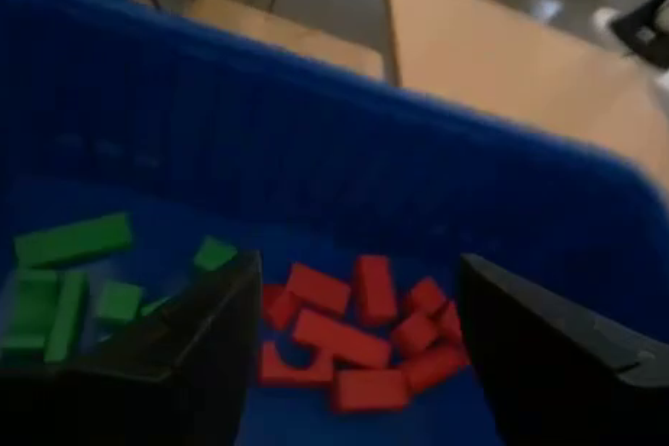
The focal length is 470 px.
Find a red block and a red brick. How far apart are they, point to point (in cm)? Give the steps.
Red block: pixel (320, 332), depth ≈ 42.6 cm
Red brick: pixel (314, 287), depth ≈ 44.7 cm
Offset across the image ≈ 3.7 cm
Depth offset = 44.7 − 42.6 = 2.1 cm
Distance = √(offset across the image² + depth offset²) = √(3.7² + 2.1²) = 4.3 cm
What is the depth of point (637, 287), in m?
0.363
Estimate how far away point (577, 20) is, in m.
2.727
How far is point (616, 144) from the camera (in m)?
0.917
